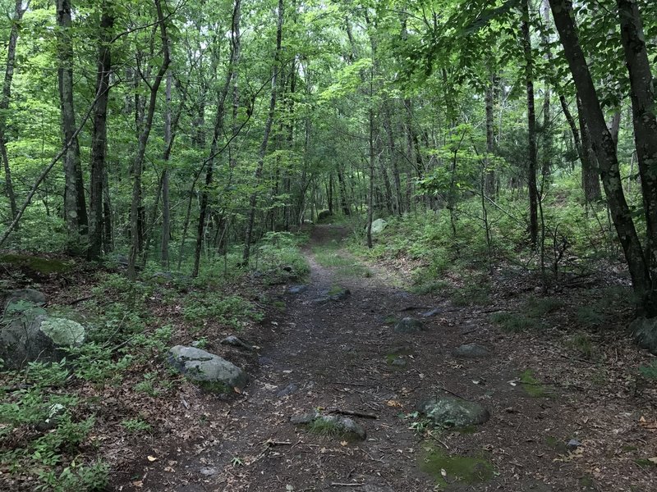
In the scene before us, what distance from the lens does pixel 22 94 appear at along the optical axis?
13.6 m

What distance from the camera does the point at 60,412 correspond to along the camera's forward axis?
3.89 m

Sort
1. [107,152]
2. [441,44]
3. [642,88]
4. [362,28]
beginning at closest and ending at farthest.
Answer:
1. [642,88]
2. [441,44]
3. [107,152]
4. [362,28]

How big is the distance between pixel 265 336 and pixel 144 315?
7.67 ft

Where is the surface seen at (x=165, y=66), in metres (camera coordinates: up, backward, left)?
(3.40, -7.25, 3.09)

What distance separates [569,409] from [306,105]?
13.1 metres

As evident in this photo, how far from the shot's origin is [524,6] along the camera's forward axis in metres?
7.27

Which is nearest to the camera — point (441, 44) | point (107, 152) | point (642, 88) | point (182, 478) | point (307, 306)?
point (182, 478)

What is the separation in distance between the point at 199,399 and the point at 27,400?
1.87 meters

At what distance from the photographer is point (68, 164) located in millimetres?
9172

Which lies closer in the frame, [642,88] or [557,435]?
[557,435]

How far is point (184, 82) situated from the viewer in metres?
10.5

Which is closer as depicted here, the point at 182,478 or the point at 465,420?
the point at 182,478

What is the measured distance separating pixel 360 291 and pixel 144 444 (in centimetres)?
868

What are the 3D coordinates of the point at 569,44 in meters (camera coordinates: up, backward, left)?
(3.13, -5.94, -3.74)

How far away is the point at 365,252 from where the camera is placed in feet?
65.4

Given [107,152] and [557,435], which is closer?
[557,435]

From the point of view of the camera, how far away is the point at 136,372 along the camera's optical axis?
16.8ft

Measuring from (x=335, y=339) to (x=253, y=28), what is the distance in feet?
55.6

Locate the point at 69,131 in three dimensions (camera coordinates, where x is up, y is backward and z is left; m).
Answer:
(2.68, -8.94, 6.06)

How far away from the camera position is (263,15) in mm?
18797

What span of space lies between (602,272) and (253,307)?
7464 mm

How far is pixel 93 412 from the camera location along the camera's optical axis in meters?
4.09
